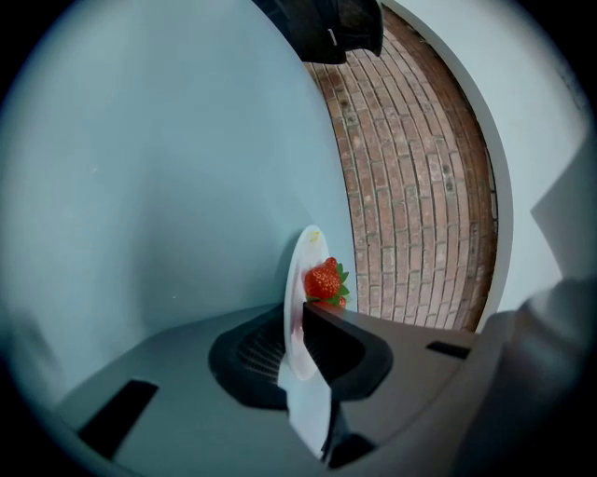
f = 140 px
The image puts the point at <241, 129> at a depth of 9cm.
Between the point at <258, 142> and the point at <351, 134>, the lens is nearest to the point at <258, 142>.
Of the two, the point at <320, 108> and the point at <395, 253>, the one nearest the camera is the point at <320, 108>.
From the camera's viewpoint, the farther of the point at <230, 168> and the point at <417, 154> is the point at <417, 154>.
